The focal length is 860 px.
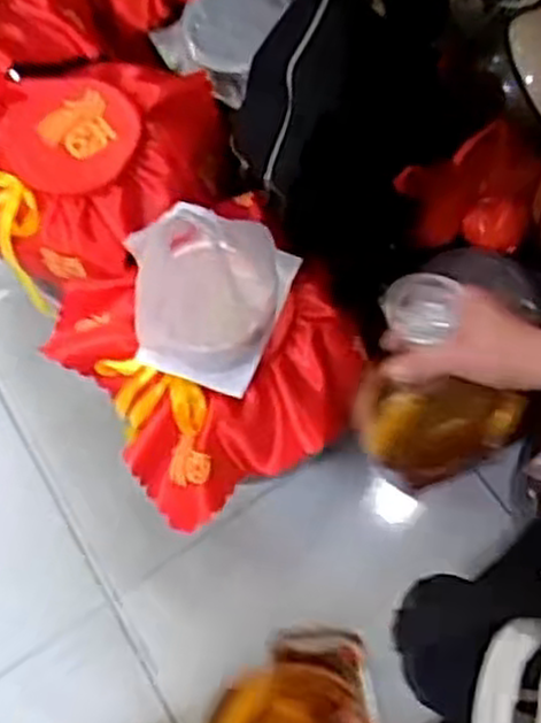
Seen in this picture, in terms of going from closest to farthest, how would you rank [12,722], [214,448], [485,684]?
[485,684], [214,448], [12,722]

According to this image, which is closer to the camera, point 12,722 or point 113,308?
point 113,308

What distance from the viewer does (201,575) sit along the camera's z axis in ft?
4.495

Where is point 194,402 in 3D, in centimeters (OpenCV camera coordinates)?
(-8.9, 4.7, 104.6)

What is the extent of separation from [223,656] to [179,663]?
0.066 metres

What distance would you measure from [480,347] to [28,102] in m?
0.906

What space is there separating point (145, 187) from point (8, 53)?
1.005ft

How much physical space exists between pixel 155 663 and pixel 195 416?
0.493 meters

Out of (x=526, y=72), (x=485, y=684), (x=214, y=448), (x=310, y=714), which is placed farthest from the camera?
(x=526, y=72)

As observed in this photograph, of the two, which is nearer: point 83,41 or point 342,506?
point 83,41

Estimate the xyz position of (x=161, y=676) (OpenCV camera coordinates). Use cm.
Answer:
(-15.9, 46.1, 135.2)

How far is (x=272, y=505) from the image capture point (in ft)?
4.515

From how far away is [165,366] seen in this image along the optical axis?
3.392 ft

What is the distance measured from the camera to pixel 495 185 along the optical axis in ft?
3.590

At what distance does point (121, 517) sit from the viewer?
4.514ft

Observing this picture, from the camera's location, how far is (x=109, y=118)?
3.894 ft

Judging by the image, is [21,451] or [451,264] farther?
[21,451]

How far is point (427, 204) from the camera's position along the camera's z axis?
1086 mm

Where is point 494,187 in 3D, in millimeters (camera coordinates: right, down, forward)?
(295, -228, 1096)

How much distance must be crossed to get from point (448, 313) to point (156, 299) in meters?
0.485

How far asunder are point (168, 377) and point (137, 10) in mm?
654

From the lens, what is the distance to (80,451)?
4.684 feet

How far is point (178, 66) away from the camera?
128.8 centimetres
